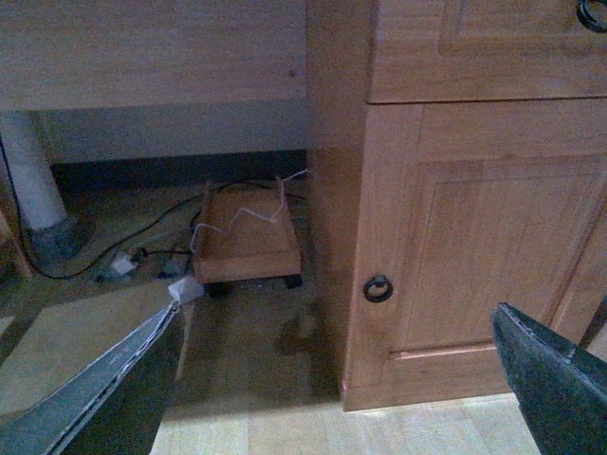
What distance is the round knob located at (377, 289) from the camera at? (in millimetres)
Around 509 millimetres.
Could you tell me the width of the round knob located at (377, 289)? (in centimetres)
Around 4.0 centimetres, I'd say.
